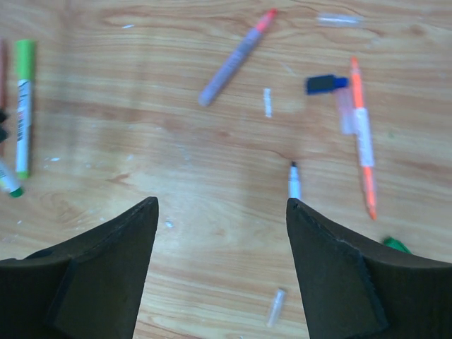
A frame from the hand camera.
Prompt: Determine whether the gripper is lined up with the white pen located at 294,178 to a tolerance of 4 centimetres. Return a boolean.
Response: false

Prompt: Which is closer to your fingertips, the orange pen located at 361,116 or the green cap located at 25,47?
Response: the orange pen

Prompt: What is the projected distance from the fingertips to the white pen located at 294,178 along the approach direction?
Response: ~6.4 centimetres

